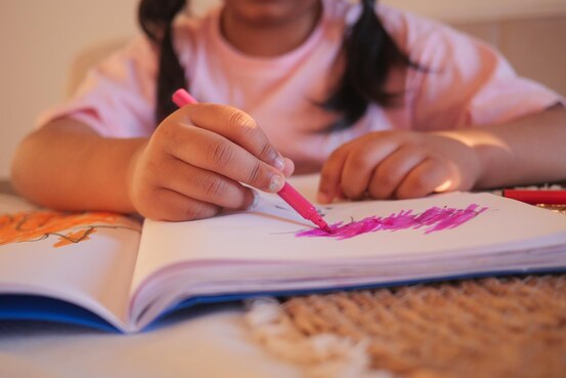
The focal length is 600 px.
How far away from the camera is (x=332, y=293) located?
282mm

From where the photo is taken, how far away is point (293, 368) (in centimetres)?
22

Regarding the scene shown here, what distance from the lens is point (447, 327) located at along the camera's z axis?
23 cm

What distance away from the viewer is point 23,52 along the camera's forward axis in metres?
1.50

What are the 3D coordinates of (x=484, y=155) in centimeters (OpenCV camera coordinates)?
(19, -3, 56)

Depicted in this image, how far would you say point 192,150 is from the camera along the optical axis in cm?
37

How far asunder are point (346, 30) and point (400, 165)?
18.5 inches

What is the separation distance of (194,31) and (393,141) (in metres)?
0.53

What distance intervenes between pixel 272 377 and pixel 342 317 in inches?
1.9

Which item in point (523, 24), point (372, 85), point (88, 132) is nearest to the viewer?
point (88, 132)

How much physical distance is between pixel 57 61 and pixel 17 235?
120 cm

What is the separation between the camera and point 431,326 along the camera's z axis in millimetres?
233

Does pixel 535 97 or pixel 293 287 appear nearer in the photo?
pixel 293 287

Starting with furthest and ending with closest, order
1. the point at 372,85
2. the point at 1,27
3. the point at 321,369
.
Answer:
the point at 1,27
the point at 372,85
the point at 321,369

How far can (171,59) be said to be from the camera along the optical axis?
2.75 ft

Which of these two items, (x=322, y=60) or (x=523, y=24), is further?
(x=523, y=24)

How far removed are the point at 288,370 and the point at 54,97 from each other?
1467 millimetres

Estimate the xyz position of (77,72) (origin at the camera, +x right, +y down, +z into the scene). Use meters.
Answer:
(-0.40, -0.22, 1.14)

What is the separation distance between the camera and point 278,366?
0.23 meters

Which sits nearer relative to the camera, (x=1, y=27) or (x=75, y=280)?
(x=75, y=280)

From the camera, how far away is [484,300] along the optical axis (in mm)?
260

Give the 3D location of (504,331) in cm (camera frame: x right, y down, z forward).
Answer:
(8, 5, 22)

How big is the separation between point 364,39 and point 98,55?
21.9 inches
